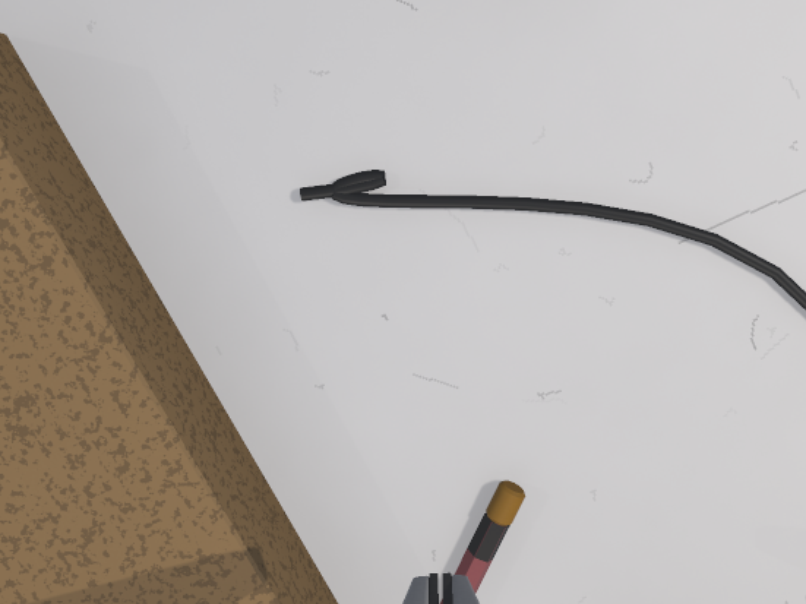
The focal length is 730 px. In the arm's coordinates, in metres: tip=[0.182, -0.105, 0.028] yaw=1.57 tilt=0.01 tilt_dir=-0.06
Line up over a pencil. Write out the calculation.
Pencil: pixel (484, 546)
Going straight down, the gripper lands at: (438, 439)
Error right in the image ≈ 0.014 m
Error up in the image ≈ -0.032 m
Image right, in the arm's axes = (cos(yaw), sin(yaw)) = (cos(1.57), sin(1.57)) = (0.001, 1.000)
Image up, in the arm's axes = (-sin(yaw), cos(yaw)) = (-1.000, 0.001)
Move = error right × image right + error up × image up = 0.014 × (0.001, 1.000) + (-0.032) × (-1.000, 0.001) = (0.032, 0.014) m
Target = tip + move = (0.182, -0.105) + (0.032, 0.014) = (0.214, -0.091) m
Length of the move = √(0.032² + 0.014²) = 0.035 m
Already lined up (within 0.02 m)? 0.035 ≥ 0.02, so no
